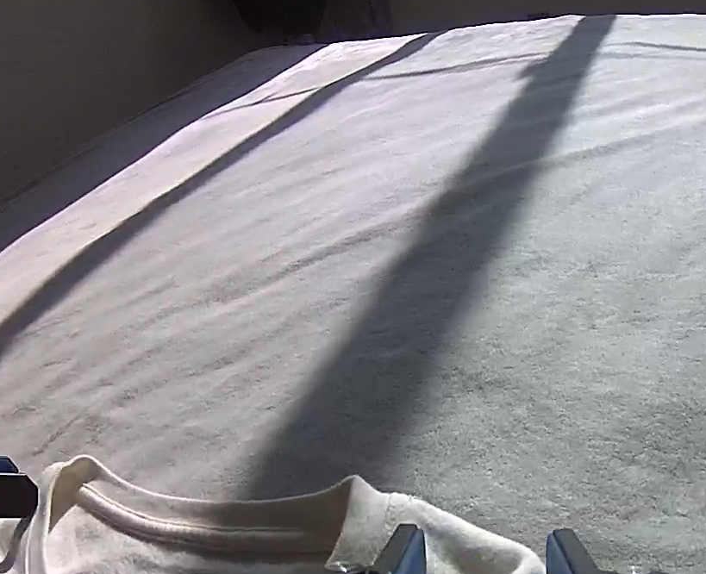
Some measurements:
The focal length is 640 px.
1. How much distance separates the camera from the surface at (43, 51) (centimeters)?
172.0 cm.
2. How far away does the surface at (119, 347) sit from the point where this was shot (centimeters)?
37.3 cm.
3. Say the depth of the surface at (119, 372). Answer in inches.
13.5 in.
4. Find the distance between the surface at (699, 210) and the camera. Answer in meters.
0.318 m.
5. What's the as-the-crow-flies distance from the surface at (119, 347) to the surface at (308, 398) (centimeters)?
16.3 cm.
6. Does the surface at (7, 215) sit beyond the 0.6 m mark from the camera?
Yes.
